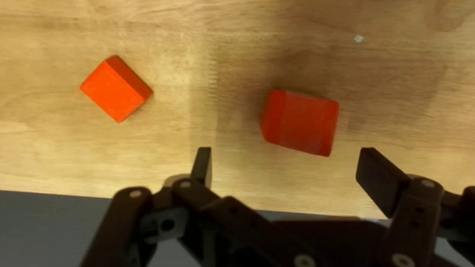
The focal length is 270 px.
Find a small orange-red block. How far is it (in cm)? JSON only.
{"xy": [116, 89], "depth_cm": 16.9}
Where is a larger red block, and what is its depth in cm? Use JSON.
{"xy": [299, 122], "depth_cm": 15.6}
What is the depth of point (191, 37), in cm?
16.8
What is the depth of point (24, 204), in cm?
25.7
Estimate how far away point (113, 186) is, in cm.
23.2
